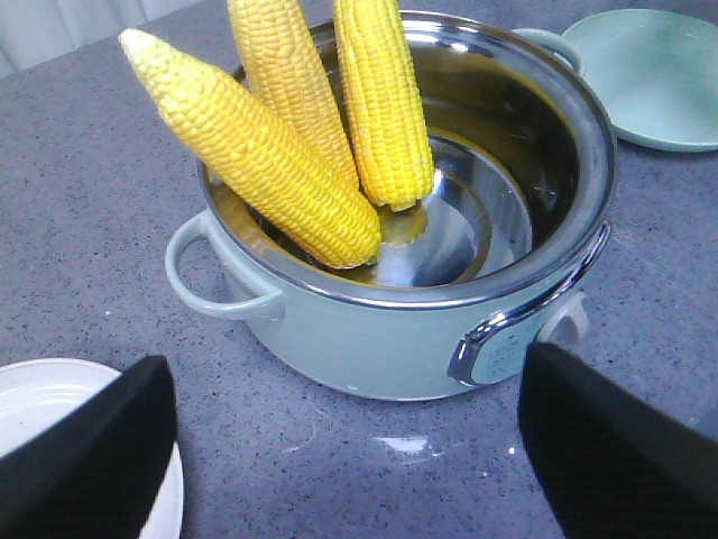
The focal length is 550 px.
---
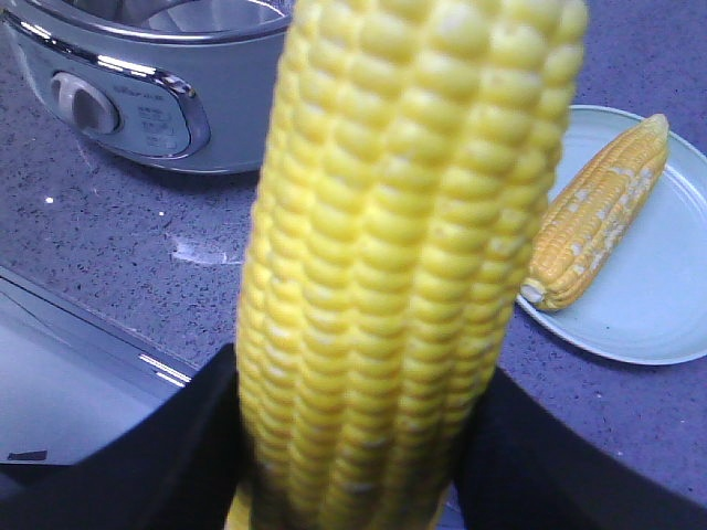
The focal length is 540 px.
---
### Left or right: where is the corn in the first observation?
left

